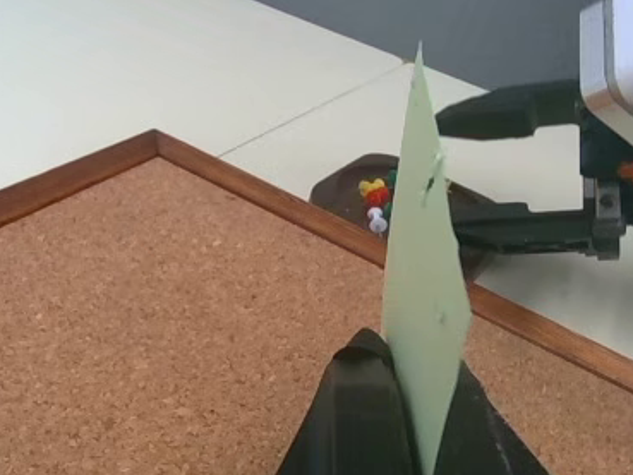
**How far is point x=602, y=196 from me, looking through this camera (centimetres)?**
Point x=602, y=196 sits about 25.8 centimetres away.

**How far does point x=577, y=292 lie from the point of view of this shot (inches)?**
Close to 12.4 inches.

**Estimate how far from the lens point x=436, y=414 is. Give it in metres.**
It's about 0.069 metres away.

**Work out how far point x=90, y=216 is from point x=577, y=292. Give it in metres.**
About 0.220 metres.

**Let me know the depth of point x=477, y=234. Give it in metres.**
Estimated at 0.293 metres.

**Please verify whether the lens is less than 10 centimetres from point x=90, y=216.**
no

